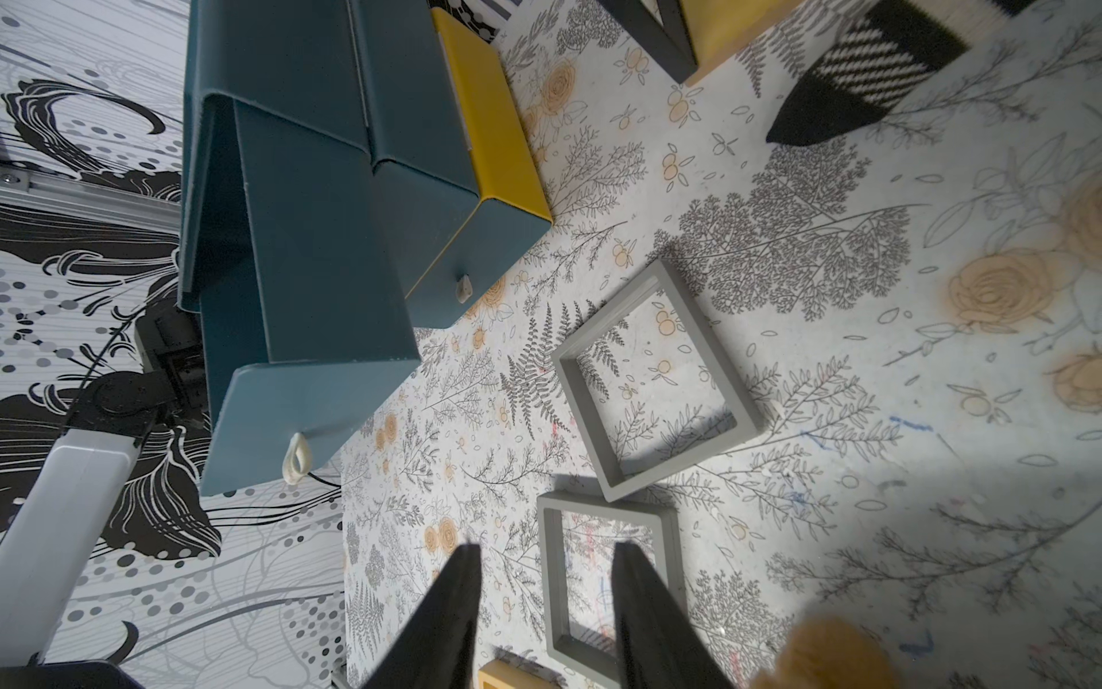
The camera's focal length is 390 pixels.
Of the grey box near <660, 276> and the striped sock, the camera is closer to the striped sock.
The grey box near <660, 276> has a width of 0.110 m.
